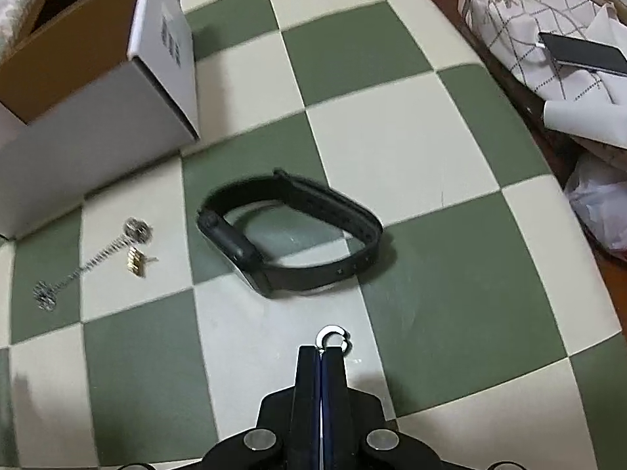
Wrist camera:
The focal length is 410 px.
Prompt: The phone is where the box @ 90,100 needs to go. Does it have to move closer to the camera or farther from the camera?
Response: farther

Prompt: Pick the phone as your reference: is the black smartwatch to the left or to the right in the frame?
Response: left

Prompt: Tell me whether the black smartwatch needs to go down or up in the image to reach the box @ 90,100.
Response: up

Prompt: I'm trying to figure out the layout here. Is the black smartwatch on the left or the right of the box @ 90,100 in the photo?
Response: right

Prompt: On the screen, to get to the phone, which vertical direction does the black smartwatch need to take?
Response: up

